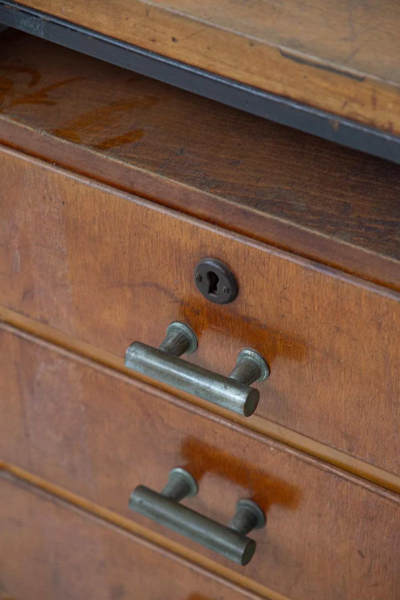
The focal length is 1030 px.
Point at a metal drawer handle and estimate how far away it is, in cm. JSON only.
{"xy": [198, 375], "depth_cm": 60.6}
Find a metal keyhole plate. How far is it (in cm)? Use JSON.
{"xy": [215, 281], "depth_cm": 61.6}
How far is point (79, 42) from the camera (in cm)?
61.6
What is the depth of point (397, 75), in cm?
54.0
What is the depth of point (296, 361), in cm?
61.8
